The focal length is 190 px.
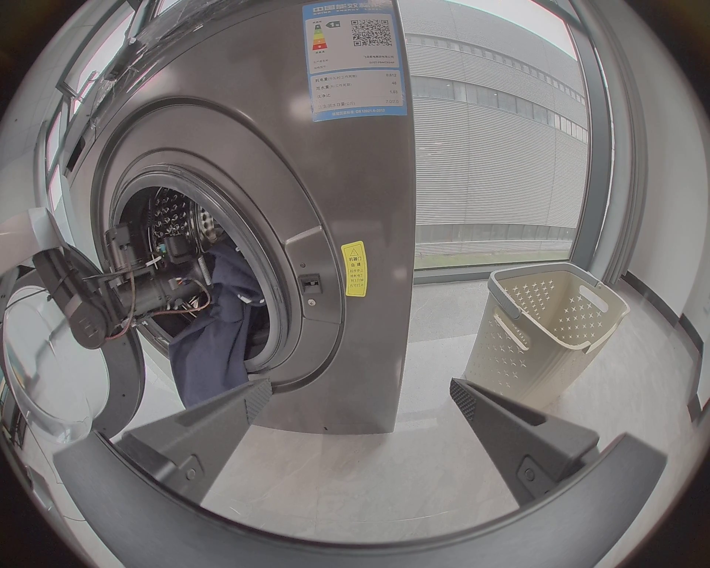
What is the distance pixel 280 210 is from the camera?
0.152 m

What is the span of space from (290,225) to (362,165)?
7.8cm

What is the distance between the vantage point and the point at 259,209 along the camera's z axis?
153 mm

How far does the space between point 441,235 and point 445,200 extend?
189 millimetres

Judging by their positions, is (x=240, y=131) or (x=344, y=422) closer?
(x=240, y=131)

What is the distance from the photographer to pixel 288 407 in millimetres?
342

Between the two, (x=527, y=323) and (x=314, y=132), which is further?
(x=527, y=323)

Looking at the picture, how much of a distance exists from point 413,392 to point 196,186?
25.85 inches

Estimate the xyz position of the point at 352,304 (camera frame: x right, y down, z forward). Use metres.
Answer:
(-0.003, 0.021, 0.196)

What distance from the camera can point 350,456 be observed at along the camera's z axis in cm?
38.3

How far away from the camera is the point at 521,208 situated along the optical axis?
0.859m

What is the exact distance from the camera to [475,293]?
901 millimetres

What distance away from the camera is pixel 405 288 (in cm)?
18.4

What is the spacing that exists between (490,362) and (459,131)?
36.86 inches

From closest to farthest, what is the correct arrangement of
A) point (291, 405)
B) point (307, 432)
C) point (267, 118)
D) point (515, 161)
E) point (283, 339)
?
point (267, 118)
point (283, 339)
point (291, 405)
point (307, 432)
point (515, 161)

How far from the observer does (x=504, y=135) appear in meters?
0.648

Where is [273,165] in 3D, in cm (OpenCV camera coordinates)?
(-6.6, -9.4, 13.1)

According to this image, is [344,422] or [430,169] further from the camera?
[430,169]

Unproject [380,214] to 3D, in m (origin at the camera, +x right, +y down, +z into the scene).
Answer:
(0.020, -0.055, 0.149)

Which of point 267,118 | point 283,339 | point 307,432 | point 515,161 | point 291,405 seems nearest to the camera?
point 267,118

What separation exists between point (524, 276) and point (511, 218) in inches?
29.97

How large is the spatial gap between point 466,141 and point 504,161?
0.255 m

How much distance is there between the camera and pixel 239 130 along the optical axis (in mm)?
113
